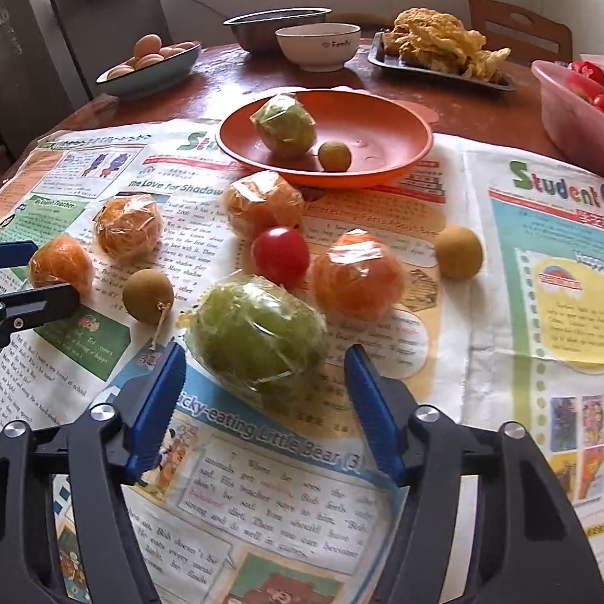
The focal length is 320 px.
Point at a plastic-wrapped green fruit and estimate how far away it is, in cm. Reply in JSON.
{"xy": [255, 335], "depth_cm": 10.2}
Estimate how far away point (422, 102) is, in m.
0.274
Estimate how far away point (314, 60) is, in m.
0.337
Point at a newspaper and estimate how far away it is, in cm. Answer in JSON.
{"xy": [313, 516], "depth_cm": 9.0}
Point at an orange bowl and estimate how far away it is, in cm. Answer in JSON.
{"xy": [386, 137], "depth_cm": 21.7}
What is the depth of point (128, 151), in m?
0.284
